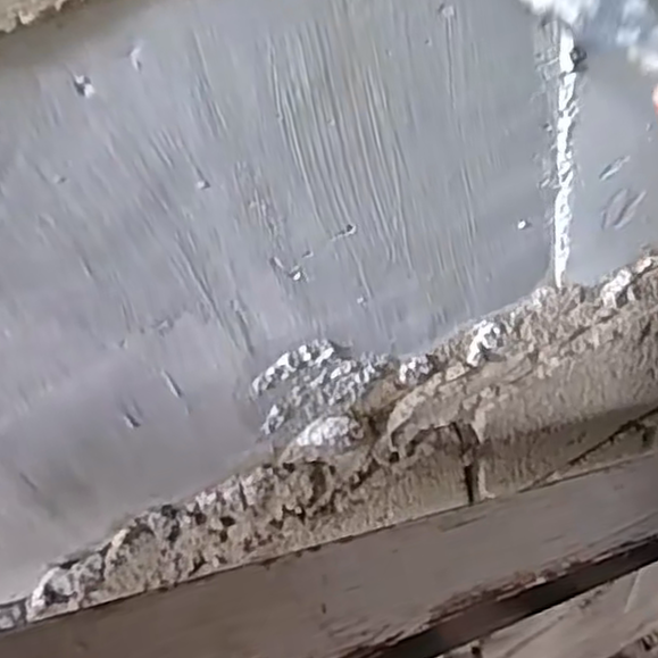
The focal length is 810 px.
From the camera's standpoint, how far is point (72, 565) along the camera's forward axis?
49.6 centimetres

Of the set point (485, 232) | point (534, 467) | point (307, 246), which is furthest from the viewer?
point (534, 467)

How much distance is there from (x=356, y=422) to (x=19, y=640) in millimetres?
258

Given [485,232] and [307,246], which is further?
[485,232]

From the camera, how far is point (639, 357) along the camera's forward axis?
61.0 centimetres

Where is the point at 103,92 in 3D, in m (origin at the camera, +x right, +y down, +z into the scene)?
(-0.080, -0.088, 0.309)

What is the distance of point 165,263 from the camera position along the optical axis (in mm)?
375

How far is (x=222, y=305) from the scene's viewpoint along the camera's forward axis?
408mm

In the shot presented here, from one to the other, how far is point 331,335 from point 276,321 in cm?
4.0

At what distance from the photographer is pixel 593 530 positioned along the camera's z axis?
42.4 centimetres

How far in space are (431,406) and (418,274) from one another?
11.7 centimetres

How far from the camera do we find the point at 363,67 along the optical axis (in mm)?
339

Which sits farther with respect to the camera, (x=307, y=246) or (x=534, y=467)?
(x=534, y=467)

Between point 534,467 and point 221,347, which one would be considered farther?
point 534,467

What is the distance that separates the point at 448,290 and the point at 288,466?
0.493 feet

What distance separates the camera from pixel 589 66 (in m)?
0.383

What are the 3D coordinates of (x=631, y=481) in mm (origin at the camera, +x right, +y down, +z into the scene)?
(182, 90, 466)

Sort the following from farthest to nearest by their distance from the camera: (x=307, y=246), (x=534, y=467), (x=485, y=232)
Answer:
1. (x=534, y=467)
2. (x=485, y=232)
3. (x=307, y=246)

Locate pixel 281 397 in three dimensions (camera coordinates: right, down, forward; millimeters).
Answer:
(-23, 38, 477)

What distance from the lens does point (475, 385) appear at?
1.758ft

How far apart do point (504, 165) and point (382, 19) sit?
0.123 metres

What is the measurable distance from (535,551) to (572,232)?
0.196 m

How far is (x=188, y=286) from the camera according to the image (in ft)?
1.283
